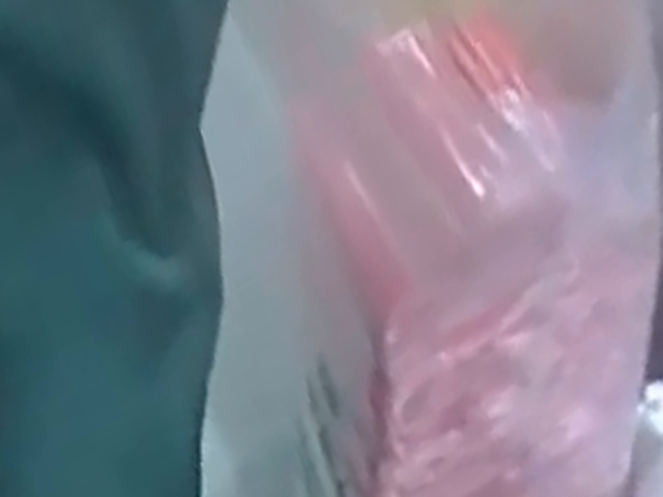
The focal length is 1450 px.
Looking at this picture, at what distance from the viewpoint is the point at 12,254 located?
0.520 metres

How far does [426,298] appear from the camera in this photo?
0.803 meters

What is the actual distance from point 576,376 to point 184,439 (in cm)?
27.0

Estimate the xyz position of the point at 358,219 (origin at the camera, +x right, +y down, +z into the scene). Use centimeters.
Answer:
(1.5, -1.6, 82.3)

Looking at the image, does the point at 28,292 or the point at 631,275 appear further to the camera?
the point at 631,275

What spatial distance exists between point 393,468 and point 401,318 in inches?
4.75

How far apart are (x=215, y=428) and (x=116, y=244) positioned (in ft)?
3.097

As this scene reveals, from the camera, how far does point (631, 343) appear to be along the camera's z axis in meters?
0.851

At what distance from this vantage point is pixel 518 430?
88.0 centimetres

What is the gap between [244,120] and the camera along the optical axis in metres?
1.898

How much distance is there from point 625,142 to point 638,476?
11.52 inches

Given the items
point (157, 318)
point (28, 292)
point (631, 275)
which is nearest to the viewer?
point (28, 292)

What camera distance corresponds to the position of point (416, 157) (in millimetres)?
803

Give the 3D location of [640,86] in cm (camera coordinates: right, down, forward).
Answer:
(15.7, -8.2, 76.4)

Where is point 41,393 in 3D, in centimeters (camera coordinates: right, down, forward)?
(-11.6, 5.8, 57.3)

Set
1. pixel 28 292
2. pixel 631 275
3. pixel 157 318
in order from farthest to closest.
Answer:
pixel 631 275 → pixel 157 318 → pixel 28 292

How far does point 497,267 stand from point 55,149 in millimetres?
340

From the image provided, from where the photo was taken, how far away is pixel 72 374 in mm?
585

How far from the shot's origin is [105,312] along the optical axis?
1.924 feet

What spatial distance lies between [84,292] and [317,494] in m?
0.586

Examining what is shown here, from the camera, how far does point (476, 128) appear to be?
887 mm

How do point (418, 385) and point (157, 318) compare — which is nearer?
point (157, 318)
